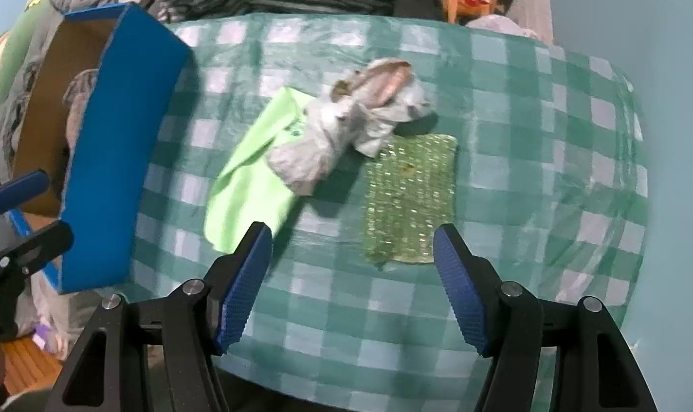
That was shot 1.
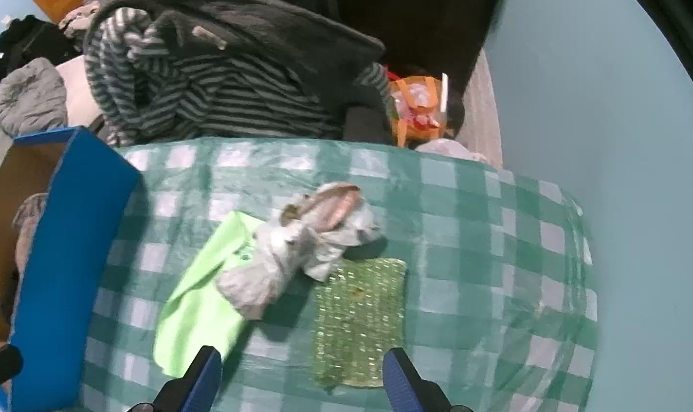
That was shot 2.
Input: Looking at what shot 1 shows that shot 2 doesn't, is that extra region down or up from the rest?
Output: Down.
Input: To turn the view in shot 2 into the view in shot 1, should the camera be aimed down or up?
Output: Down.
